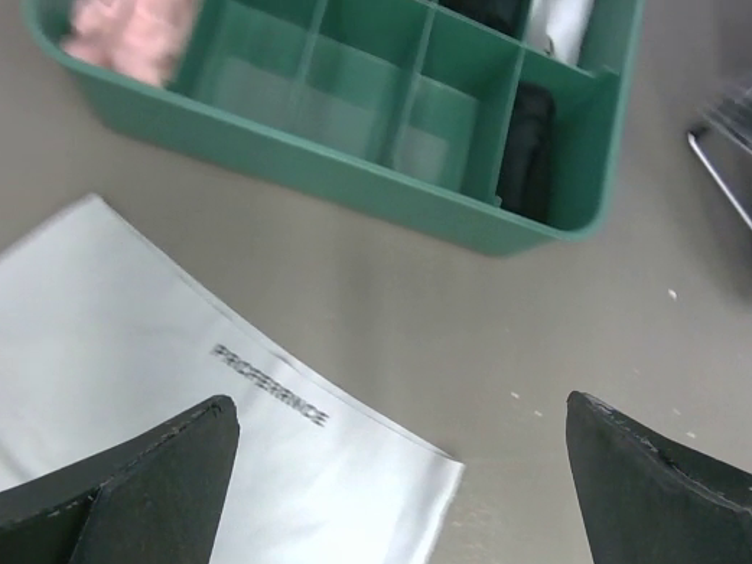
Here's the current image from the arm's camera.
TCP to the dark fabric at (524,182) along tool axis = 8.8 inches
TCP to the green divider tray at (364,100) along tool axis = 11.1 inches
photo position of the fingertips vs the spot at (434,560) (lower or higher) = higher
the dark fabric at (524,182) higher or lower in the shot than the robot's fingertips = higher
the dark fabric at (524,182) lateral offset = 3.1 inches to the right
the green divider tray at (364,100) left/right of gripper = left
